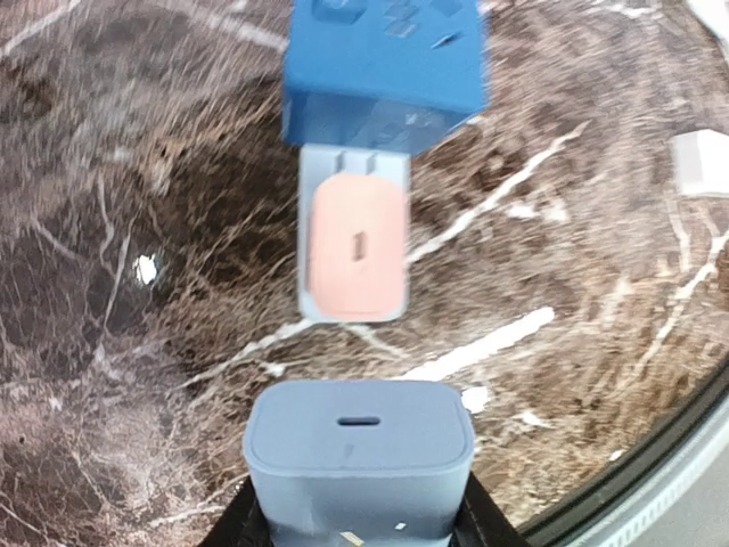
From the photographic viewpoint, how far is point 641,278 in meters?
0.224

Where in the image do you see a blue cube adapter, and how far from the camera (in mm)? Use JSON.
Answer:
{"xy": [386, 70], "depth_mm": 96}

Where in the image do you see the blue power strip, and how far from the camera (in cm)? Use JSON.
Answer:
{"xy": [353, 309], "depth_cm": 11.4}

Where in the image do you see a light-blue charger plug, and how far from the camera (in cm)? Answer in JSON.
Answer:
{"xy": [359, 456], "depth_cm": 6.0}

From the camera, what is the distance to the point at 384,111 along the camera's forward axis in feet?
0.352

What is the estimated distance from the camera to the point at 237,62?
169mm

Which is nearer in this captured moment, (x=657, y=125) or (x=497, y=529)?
(x=497, y=529)

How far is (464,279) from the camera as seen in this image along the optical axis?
0.196m

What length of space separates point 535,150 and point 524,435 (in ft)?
0.556

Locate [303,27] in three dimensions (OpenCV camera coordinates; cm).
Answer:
(-1.4, -6.7, 9.2)

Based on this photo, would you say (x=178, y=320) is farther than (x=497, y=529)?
Yes

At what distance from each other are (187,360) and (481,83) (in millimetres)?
167

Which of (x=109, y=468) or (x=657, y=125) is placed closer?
(x=109, y=468)

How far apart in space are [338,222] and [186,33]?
14.6cm

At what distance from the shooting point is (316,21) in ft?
0.302

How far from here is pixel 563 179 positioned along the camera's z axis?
8.13 inches

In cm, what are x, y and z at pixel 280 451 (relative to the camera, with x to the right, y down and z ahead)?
(-1.3, 3.0, 6.2)

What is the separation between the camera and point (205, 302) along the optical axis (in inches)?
6.78

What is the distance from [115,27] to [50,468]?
0.247m

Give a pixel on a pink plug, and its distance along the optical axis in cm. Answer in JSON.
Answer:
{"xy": [358, 245], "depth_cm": 11.4}

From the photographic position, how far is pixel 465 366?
0.651ft
